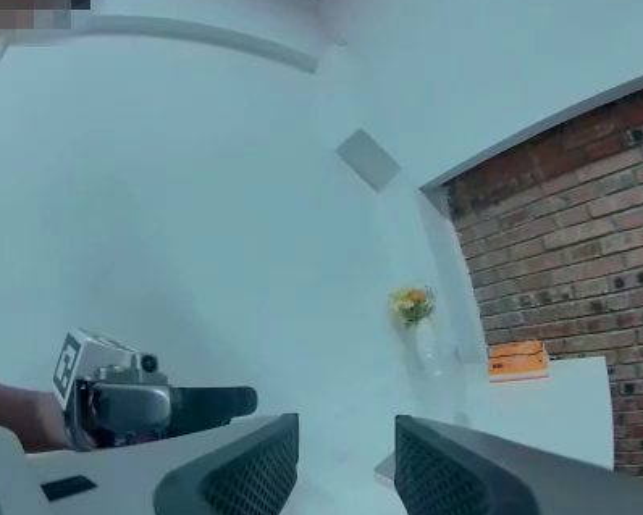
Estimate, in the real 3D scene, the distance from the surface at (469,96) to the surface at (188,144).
They're about 87.1 cm apart.
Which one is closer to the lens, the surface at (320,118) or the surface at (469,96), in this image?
Closer: the surface at (469,96)
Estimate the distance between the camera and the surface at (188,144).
Estimated at 62.3 cm.
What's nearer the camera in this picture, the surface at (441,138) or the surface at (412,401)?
The surface at (412,401).
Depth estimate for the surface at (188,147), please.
Its depth is about 62.1 cm.
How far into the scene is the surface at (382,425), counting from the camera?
Close to 48.0 cm.
